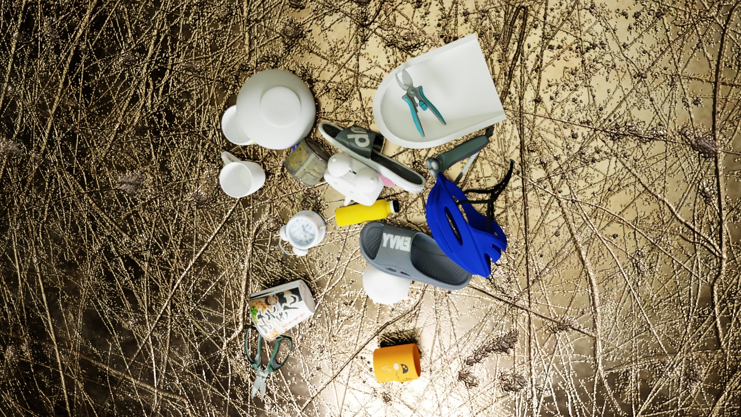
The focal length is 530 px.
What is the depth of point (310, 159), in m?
1.158
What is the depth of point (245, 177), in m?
1.197
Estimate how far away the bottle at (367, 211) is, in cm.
121.1
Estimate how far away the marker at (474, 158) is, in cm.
115.6
